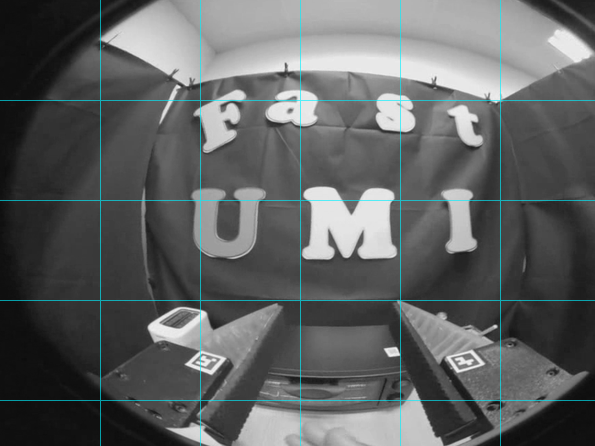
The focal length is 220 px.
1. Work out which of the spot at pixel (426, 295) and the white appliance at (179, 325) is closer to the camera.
That would be the white appliance at (179, 325).
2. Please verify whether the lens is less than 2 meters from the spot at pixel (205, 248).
yep
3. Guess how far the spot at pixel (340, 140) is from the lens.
It's roughly 0.833 meters from the lens.
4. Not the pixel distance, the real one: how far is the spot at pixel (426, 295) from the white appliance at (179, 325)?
roughly 0.820 meters
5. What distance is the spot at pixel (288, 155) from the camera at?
0.840 meters.
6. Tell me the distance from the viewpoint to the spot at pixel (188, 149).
Maybe 0.873 meters.
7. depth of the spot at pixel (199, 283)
0.762 meters, roughly.
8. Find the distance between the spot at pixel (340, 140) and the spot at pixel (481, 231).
It comes to 0.740 meters.
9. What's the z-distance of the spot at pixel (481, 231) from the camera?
Roughly 0.704 meters.
